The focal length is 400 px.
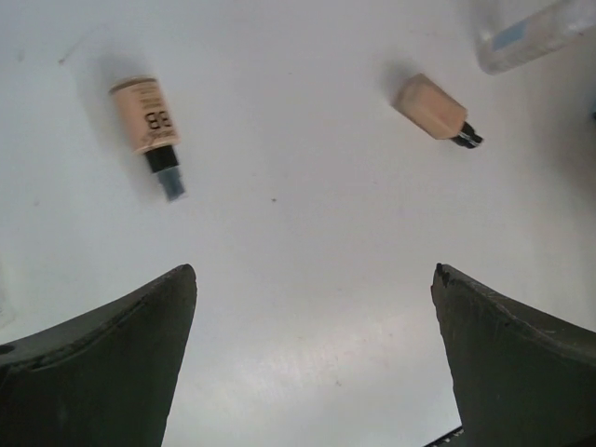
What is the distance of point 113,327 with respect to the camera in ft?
0.298

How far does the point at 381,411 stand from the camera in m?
0.408

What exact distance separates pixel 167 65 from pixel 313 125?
0.443 ft

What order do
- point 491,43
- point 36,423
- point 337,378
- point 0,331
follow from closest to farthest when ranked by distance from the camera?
point 36,423 → point 0,331 → point 337,378 → point 491,43

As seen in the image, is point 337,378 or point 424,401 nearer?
point 337,378

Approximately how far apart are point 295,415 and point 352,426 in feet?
0.209

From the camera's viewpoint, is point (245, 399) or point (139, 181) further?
point (245, 399)

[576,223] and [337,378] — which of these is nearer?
[337,378]

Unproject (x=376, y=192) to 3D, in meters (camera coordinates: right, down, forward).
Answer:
(0.080, -0.031, 0.400)

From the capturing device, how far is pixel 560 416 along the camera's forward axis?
6.8 centimetres

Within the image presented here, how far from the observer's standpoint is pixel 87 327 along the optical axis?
9.0 centimetres

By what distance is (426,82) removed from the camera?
0.380m

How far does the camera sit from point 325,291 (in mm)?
385

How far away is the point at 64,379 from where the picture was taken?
0.074 m

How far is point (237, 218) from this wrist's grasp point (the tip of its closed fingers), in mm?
217

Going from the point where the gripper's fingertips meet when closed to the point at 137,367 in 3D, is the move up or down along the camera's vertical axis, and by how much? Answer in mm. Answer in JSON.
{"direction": "down", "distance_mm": 18}

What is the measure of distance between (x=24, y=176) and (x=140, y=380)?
0.271 meters

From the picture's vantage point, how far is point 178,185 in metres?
0.320

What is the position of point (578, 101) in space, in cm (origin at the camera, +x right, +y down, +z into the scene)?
(35.7, -15.6, 48.8)

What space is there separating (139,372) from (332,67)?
1.129 feet

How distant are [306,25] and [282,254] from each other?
21.5 centimetres

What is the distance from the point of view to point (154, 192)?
33.5cm

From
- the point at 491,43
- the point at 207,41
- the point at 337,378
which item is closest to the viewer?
the point at 207,41

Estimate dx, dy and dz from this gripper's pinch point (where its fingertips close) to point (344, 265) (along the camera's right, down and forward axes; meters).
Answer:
(0.040, 0.023, 0.242)

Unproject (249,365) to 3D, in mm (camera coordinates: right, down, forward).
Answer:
(-44, 129, 364)

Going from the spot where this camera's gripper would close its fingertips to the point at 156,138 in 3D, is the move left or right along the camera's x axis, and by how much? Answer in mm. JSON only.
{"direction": "left", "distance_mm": 111}

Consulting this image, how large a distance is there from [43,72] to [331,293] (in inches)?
11.77
